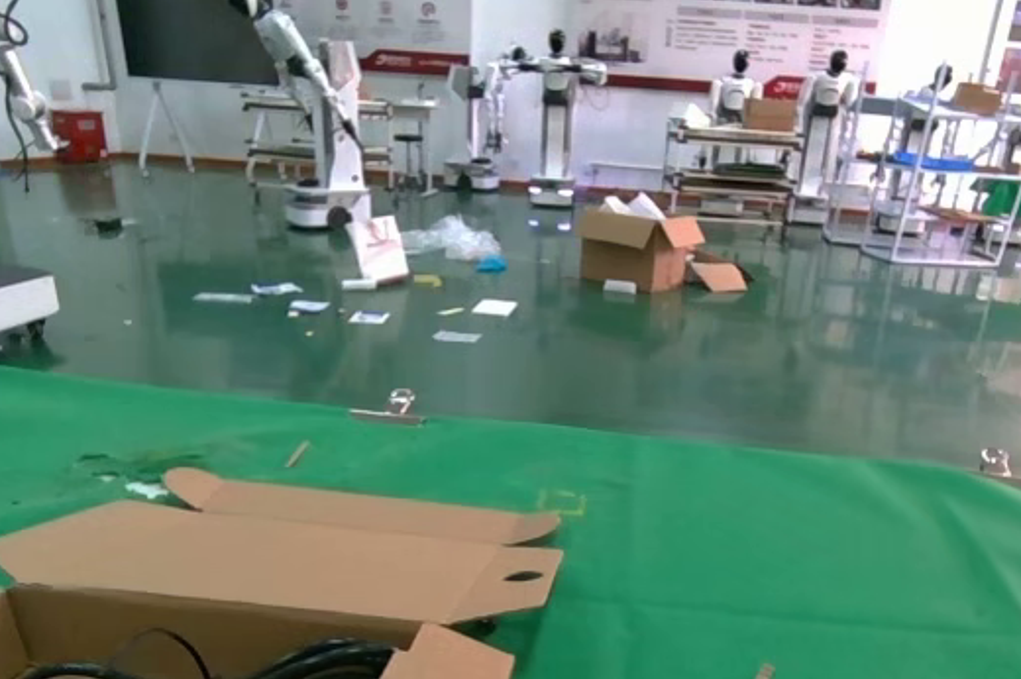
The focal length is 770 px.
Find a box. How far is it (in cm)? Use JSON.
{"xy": [629, 248], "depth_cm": 410.0}
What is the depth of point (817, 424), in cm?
284.9
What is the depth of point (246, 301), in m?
3.54
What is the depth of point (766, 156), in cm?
570.7
